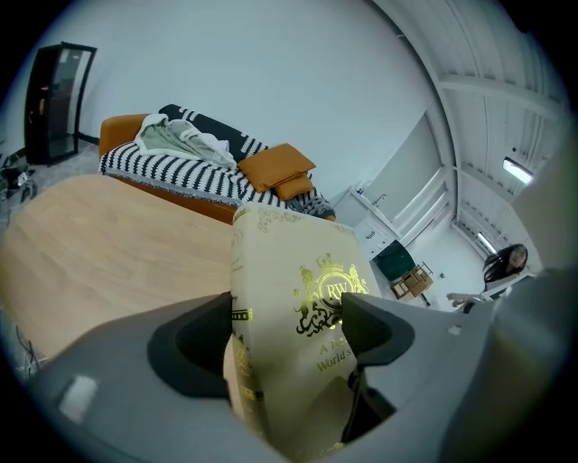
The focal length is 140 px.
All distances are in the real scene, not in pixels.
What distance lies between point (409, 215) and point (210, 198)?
10.807ft

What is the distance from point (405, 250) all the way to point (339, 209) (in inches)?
65.65

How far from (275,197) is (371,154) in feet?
4.146

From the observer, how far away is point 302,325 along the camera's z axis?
75 mm

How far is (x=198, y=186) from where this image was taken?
0.641 metres

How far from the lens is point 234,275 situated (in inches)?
3.10

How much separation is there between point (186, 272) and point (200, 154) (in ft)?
2.819

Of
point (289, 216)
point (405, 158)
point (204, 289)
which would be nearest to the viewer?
point (289, 216)

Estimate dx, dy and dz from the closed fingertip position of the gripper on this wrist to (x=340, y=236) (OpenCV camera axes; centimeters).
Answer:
(3.9, -4.5, 1.0)

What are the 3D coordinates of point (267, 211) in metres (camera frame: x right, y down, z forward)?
(-0.015, -0.013, 0.103)

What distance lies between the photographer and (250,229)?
92 millimetres

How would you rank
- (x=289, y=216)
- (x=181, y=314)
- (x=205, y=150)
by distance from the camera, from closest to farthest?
1. (x=181, y=314)
2. (x=289, y=216)
3. (x=205, y=150)

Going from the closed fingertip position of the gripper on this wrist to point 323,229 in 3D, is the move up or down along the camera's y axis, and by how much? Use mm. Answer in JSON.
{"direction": "up", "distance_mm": 52}

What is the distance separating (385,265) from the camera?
234.3cm

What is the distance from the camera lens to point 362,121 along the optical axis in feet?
3.544

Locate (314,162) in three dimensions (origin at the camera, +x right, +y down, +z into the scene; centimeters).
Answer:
(27.3, -66.8, 130.6)

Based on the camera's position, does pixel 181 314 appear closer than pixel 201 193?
Yes

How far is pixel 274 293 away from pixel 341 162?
1.590 meters

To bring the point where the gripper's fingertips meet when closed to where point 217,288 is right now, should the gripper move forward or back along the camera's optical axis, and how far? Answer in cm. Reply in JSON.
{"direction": "forward", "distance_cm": 16.4}

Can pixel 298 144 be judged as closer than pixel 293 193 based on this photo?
No

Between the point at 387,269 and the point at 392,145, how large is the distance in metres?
2.219

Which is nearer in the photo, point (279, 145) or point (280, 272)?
point (280, 272)

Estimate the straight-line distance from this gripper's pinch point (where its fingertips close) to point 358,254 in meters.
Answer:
0.067

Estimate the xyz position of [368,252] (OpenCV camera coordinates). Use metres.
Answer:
(1.140, 0.360, 1.769)

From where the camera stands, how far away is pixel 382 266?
7.825 feet

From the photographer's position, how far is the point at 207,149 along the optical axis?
78.6 cm

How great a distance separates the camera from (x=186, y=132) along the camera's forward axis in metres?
0.673
